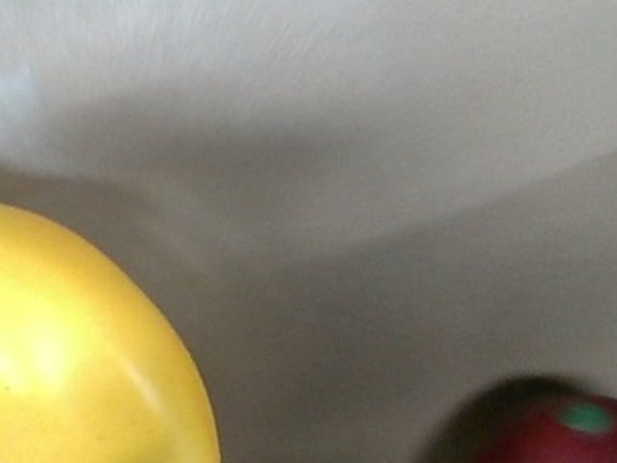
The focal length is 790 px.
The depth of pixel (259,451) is 0.204m.
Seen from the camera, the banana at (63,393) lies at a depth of 0.122m.
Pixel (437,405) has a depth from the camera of 0.210m.
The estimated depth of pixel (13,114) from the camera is 0.176m.
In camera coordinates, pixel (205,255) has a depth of 0.191m.
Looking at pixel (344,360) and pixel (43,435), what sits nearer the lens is pixel (43,435).
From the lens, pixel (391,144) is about 0.194m away.
